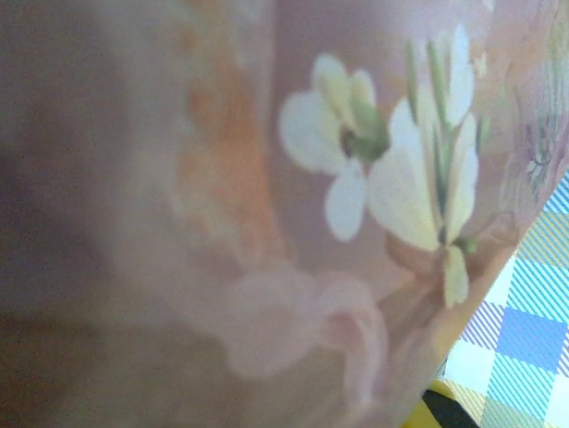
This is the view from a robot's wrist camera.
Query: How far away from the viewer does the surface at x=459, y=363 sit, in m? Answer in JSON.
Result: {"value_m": 0.691}
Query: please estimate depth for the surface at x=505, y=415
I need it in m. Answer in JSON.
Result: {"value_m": 0.653}
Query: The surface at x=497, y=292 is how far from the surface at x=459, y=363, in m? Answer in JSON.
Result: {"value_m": 0.159}
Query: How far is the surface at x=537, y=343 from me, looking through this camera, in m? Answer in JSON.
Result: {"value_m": 0.615}
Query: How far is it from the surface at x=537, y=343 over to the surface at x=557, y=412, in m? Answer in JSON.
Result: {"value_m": 0.114}
